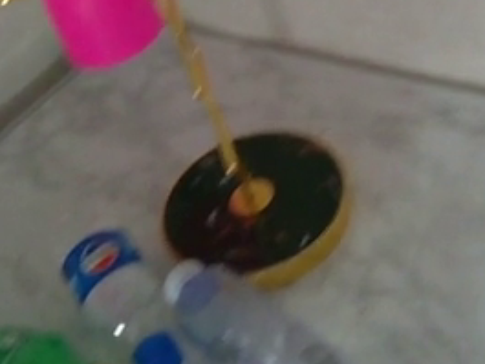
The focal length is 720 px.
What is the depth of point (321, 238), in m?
0.528
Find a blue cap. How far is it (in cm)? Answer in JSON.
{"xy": [158, 355], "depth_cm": 47.3}
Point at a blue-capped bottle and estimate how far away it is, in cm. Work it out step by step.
Location: (108, 277)
Opposite edges: (103, 326), (160, 283)
Span in the image = sqrt((160 - 103)^2 + (326 - 283)^2) = 71 px
Real span: about 4.7 cm
Depth = focal length * real span / span in the image = 720 * 4.7 / 71 = 47.7 cm
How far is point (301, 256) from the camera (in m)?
0.522
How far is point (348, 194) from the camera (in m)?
0.561
